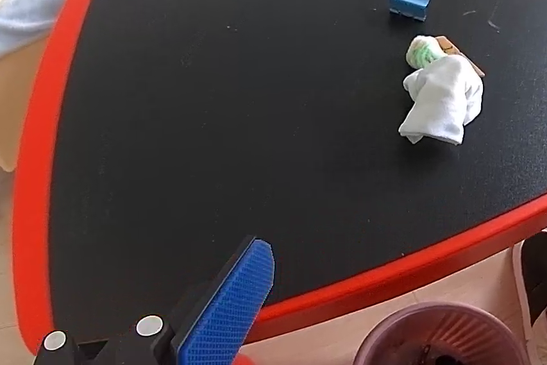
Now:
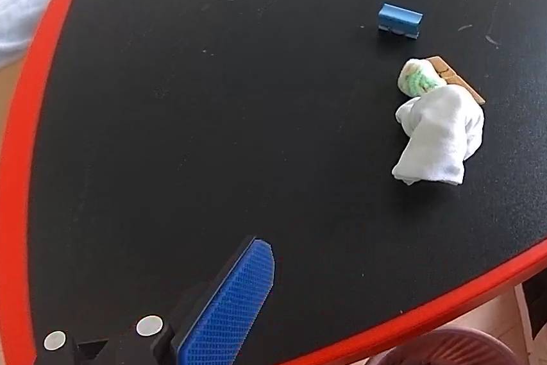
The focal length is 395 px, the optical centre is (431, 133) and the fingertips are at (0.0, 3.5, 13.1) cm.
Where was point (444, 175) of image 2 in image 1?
[445, 132]
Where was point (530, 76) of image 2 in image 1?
[527, 56]
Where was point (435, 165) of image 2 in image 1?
[436, 122]
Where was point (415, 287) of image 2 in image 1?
[418, 233]
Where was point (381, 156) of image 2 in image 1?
[388, 119]
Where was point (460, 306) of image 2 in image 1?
[459, 254]
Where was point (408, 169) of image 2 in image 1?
[412, 125]
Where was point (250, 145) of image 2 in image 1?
[268, 108]
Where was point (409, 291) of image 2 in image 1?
[412, 236]
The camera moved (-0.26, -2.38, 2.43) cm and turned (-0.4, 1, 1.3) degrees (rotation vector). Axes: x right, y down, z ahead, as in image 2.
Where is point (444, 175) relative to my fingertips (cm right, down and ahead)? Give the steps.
Same point in image 1: (445, 132)
Lens distortion: small
Without the rotation = (445, 132) rotated by (0.4, -1, -1.3) degrees = (438, 129)
Shift in y = 129 − 175 = -46 px
Pixels from centre = 129 − 133 = -4 px
Depth = (focal length × move down − pixels from centre × move ahead) / shift = (395 × (-2.38) − (-4) × 2.43) / (-46) = (-940.1 − (-9.72)) / (-46) = -930.38 / (-46) = 20.2 cm
Right of the camera = (x − centre x) × depth / focal length = (444 − 431) × 20.2 / 395 = 0.7 cm
Down from the camera = (y − centre y) × depth / focal length = (175 − 133) × 20.2 / 395 = 2.1 cm
Offset = (right, down, depth) − fingertips = (0.7, 2.1, 20.2) − (0.0, 3.5, 13.1) = (0.7, -1.4, 7.1) cm
Between the fingers? no
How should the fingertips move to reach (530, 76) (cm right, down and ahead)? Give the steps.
Same point in image 1: (527, 56)
Lens distortion: small
Without the rotation = (527, 56) rotated by (0.4, -1, -1.3) degrees = (518, 51)
Shift in y = 51 − 76 = -25 px
Pixels from centre = 51 − 133 = -82 px
Depth = (focal length × move down − pixels from centre × move ahead) / shift = (395 × (-2.38) − (-82) × 2.43) / (-25) = (-940.1 − (-199.26)) / (-25) = -740.84 / (-25) = 29.6 cm
Right of the camera ≈ 7.6 cm
Down from the camera ≈ -4.5 cm
Offset = (right, down, depth) − fingertips = (7.6, -4.5, 29.6) − (0.0, 3.5, 13.1) = (7.6, -8.0, 16.5) cm
Between the fingers? no
